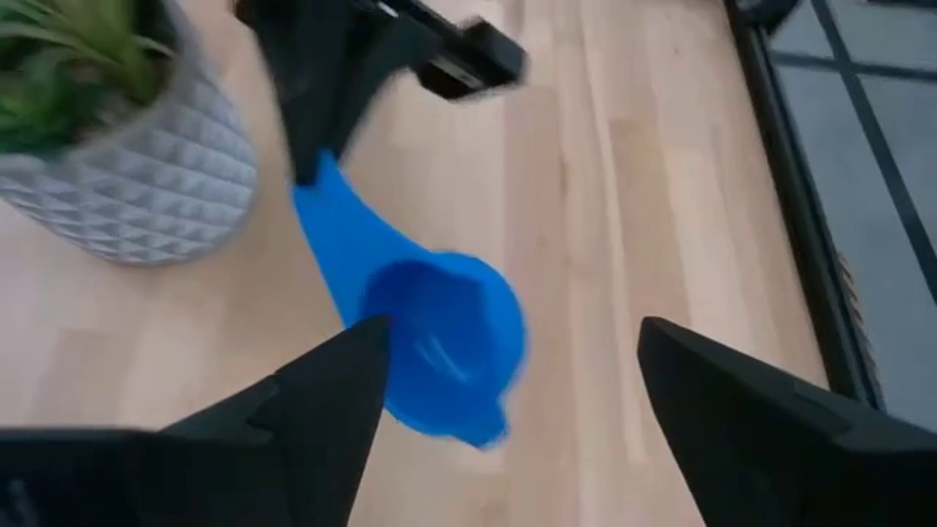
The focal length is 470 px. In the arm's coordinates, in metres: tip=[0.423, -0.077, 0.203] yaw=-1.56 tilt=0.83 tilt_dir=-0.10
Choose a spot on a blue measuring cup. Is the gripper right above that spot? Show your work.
Blue measuring cup: pixel (447, 299)
Going straight down, the gripper lands at: (496, 367)
Gap right in the picture ≈ -0.014 m
Gap up in the picture ≈ 0.020 m
Picture right, in the arm's axes = (cos(yaw), sin(yaw)) = (cos(-1.56), sin(-1.56)) = (0.011, -1.000)
Picture up, in the arm's axes = (-sin(yaw), cos(yaw)) = (1.000, 0.011)
Move = gap right · picture right + gap up · picture up = -0.014 · (0.011, -1.000) + 0.020 · (1.000, 0.011) = (0.020, 0.014) m
New position = tip + move = (0.423, -0.077) + (0.020, 0.014) = (0.443, -0.063) m
Distance to move = √(0.020² + 0.014²) = 0.024 m
Lined up (within 0.02 m)? 0.024 ≥ 0.02, so no
